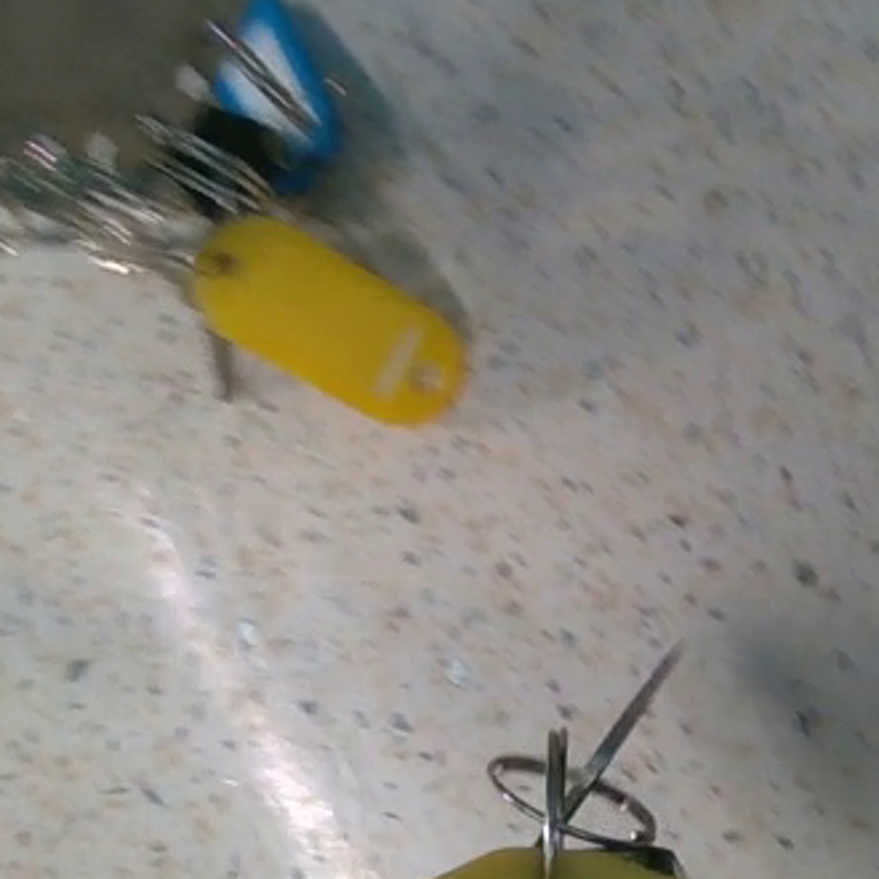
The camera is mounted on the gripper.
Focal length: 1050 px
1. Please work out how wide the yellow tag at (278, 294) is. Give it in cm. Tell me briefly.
Around 2.1 cm across.
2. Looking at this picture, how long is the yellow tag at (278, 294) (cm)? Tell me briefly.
About 4.9 cm, I think.
